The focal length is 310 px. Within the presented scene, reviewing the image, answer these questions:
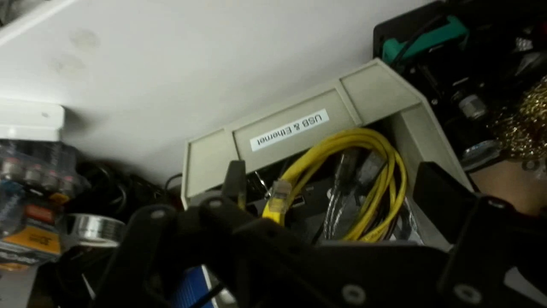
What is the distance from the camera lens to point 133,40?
0.775 feet

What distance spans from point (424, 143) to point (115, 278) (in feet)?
0.736

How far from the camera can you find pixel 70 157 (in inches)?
11.93

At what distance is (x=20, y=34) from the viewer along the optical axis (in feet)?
0.695

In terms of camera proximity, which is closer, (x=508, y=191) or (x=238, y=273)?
(x=238, y=273)

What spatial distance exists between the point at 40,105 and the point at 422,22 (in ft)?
1.075

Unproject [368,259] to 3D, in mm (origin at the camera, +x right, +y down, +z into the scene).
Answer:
(26, 29, 88)

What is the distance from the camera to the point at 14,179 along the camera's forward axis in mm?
257

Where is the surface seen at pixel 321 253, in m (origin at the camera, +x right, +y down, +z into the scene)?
(0.012, 0.026, 0.082)

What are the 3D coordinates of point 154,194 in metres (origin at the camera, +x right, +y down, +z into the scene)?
(-0.146, 0.048, 0.379)

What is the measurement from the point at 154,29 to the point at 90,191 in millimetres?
190

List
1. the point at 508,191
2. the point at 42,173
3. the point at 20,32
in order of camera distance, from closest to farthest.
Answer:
the point at 20,32 → the point at 42,173 → the point at 508,191

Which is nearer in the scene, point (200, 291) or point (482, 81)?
point (482, 81)

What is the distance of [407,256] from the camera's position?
0.297 feet

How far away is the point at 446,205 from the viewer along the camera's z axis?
13.4cm

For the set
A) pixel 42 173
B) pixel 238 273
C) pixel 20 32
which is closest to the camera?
pixel 238 273

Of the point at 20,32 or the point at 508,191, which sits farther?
the point at 508,191

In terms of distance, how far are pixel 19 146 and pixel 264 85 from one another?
0.220 metres

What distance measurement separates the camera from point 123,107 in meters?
0.286

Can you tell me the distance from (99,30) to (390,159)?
9.96 inches

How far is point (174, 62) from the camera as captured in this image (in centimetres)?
26.1

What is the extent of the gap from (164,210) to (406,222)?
11.28 inches

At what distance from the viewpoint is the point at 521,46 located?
0.256 m
